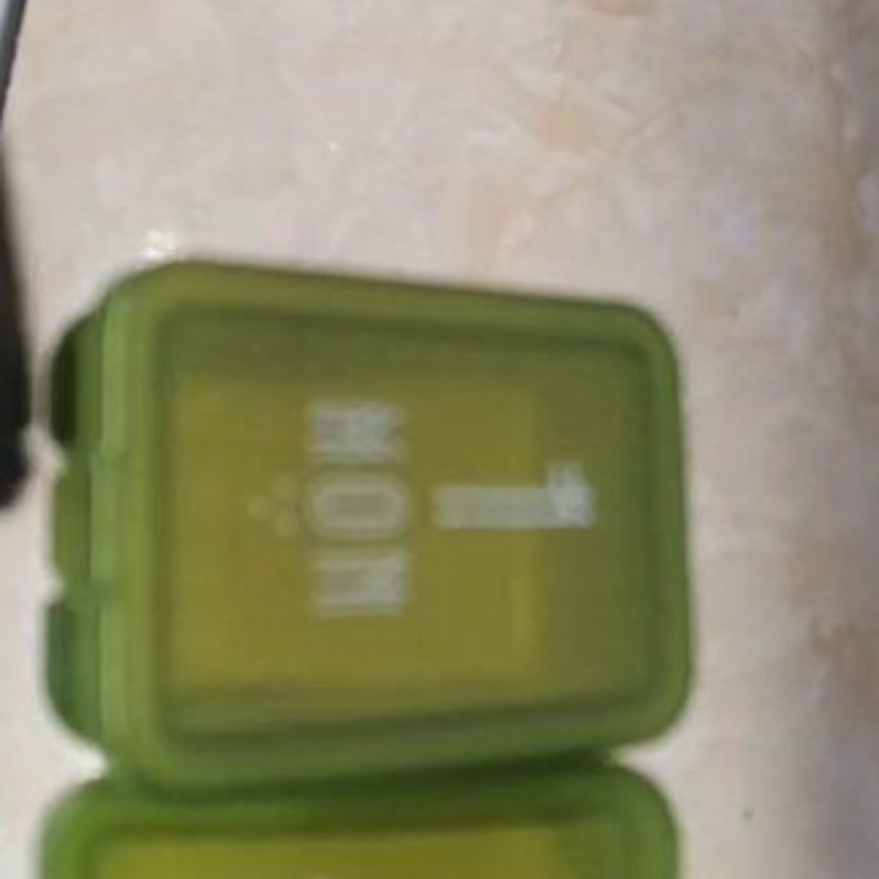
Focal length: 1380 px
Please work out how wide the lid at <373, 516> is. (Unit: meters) About 0.040 m.
